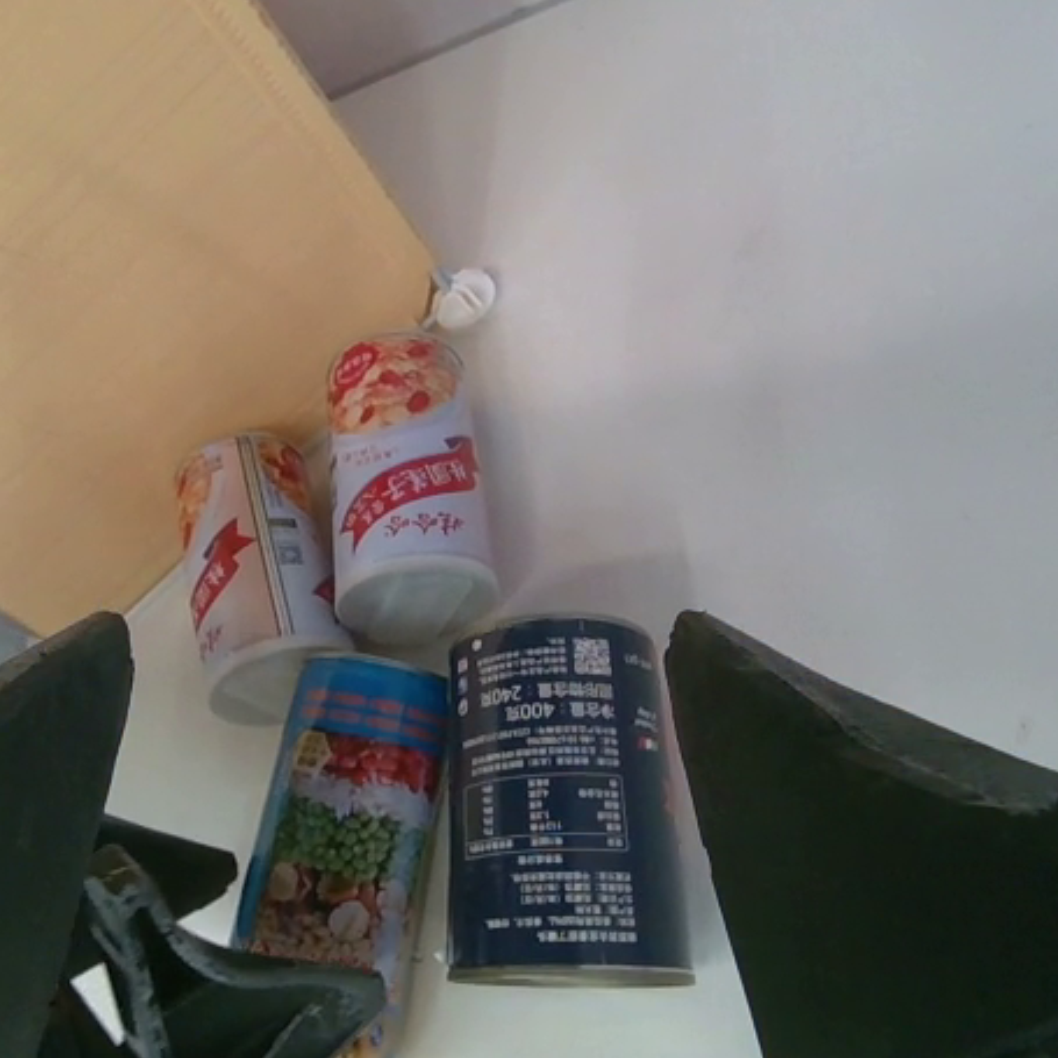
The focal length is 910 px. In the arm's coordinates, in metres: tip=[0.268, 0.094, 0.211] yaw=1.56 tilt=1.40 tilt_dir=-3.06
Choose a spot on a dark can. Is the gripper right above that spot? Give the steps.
Dark can: pixel (563, 796)
Going straight down, the gripper lands at: (644, 795)
Offset right in the picture ≈ -0.020 m
Offset up in the picture ≈ 0.000 m
Picture right, in the arm's axes = (cos(yaw), sin(yaw)) = (cos(1.56), sin(1.56)) = (0.011, 1.000)
Picture up, in the arm's axes = (-sin(yaw), cos(yaw)) = (-1.000, 0.011)
Move = offset right × picture right + offset up × picture up = -0.020 × (0.011, 1.000) + 0.000 × (-1.000, 0.011) = (0.000, -0.020) m
New position = tip + move = (0.268, 0.094) + (0.000, -0.020) = (0.268, 0.074) m
Length of the move = √(0.000² + (-0.020)²) = 0.02000 m
Lined up (within 0.02 m)? 0.02000 ≥ 0.02, so no
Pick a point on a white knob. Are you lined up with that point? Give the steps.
White knob: pixel (463, 296)
Going straight down, the gripper lands at: (644, 795)
Offset right in the picture ≈ -0.072 m
Offset up in the picture ≈ 0.261 m
Picture right, in the arm's axes = (cos(yaw), sin(yaw)) = (cos(1.56), sin(1.56)) = (0.011, 1.000)
Picture up, in the arm's axes = (-sin(yaw), cos(yaw)) = (-1.000, 0.011)
Move = offset right × picture right + offset up × picture up = -0.072 × (0.011, 1.000) + 0.261 × (-1.000, 0.011) = (-0.262, -0.069) m
New position = tip + move = (0.268, 0.094) + (-0.262, -0.069) = (0.006, 0.025) m
Length of the move = √((-0.262)² + (-0.069)²) = 0.271 m
Lined up (within 0.02 m)? 0.271 ≥ 0.02, so no
